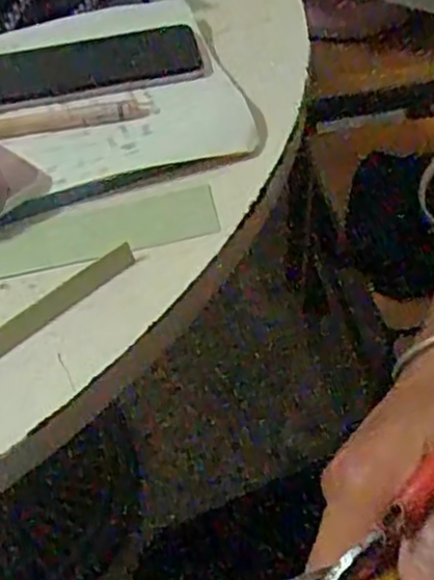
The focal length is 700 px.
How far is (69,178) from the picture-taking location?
1.376ft

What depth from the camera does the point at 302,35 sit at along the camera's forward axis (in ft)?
1.969

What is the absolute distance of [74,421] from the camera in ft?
1.077

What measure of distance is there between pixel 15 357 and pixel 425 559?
0.212 meters

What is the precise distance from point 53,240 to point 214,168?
0.108 metres

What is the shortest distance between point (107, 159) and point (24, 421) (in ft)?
0.602

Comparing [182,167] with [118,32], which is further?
[118,32]

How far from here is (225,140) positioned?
0.443m

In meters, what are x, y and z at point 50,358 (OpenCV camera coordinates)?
(-0.083, 0.034, 0.341)

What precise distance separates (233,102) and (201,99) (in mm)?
23

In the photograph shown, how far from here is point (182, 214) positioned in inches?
15.96

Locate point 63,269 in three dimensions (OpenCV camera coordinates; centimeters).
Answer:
(-8.5, -1.1, 37.9)

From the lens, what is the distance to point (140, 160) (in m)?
0.430

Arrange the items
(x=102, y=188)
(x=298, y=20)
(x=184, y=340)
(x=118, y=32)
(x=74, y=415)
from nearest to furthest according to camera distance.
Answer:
1. (x=74, y=415)
2. (x=184, y=340)
3. (x=102, y=188)
4. (x=118, y=32)
5. (x=298, y=20)

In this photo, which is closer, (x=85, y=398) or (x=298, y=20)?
(x=85, y=398)

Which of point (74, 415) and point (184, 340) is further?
point (184, 340)

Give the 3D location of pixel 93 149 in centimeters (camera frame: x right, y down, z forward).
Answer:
(-7.9, -9.0, 44.1)

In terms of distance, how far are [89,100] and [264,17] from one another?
202mm

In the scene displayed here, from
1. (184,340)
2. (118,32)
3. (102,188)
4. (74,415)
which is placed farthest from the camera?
(118,32)

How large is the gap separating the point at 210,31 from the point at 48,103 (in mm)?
173

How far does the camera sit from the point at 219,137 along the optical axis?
0.445 m

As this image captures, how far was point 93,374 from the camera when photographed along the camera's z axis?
33.0cm

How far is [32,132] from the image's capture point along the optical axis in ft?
1.487
